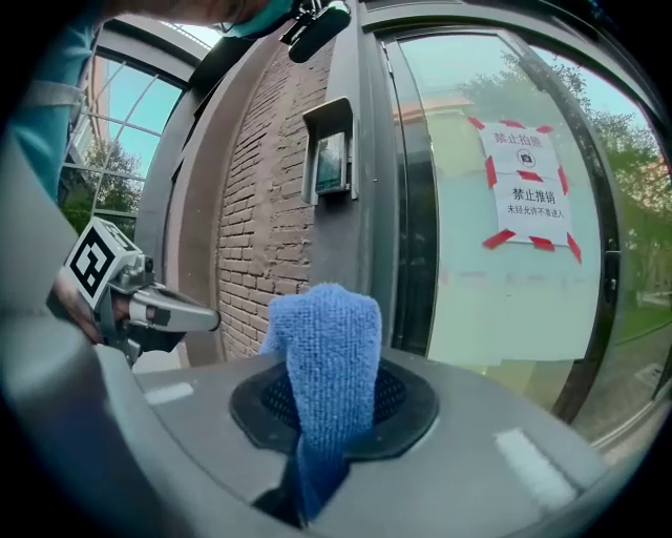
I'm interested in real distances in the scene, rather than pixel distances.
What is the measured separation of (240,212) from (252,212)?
0.359ft

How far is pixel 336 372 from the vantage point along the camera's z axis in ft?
0.229

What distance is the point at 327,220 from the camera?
0.374 meters

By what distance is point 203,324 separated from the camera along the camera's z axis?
6.20 inches

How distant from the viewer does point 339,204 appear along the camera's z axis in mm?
358

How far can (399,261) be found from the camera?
0.456m

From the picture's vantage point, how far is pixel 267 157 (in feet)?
2.175

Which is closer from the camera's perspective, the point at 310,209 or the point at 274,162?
the point at 310,209

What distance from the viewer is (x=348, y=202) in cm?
34.9

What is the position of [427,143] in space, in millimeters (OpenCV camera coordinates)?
(301, -409, 413)

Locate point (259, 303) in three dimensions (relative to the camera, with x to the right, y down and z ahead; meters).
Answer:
(-0.353, 0.170, 0.667)

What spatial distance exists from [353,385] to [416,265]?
0.439 meters

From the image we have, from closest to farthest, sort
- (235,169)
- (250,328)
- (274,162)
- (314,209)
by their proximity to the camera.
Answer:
1. (314,209)
2. (274,162)
3. (250,328)
4. (235,169)

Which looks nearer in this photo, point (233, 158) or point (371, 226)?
point (371, 226)

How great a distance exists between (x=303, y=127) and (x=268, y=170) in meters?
0.257

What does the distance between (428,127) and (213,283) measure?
4.320 ft

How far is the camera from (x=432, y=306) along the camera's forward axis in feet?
1.379
